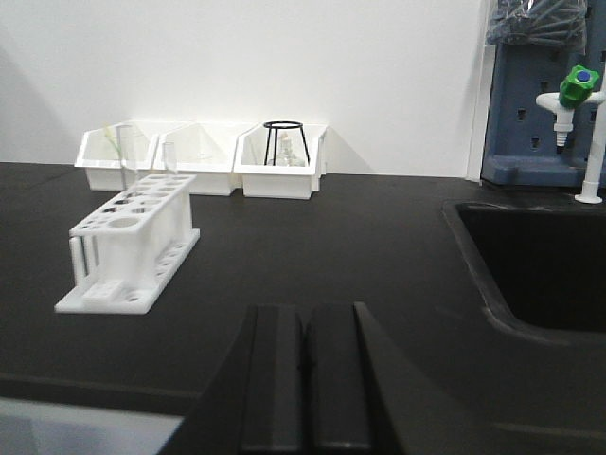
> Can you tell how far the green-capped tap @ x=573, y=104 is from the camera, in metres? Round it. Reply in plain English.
The distance between the lens and the green-capped tap @ x=573, y=104 is 0.68 m.
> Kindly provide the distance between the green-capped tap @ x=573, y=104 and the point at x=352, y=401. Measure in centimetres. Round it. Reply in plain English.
In the real scene, the green-capped tap @ x=573, y=104 and the point at x=352, y=401 are separated by 73 cm, point to point.
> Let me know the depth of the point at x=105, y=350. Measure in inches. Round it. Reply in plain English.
The point at x=105, y=350 sits 18 in from the camera.
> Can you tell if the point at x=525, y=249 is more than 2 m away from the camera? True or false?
False
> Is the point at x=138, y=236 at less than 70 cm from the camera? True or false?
True
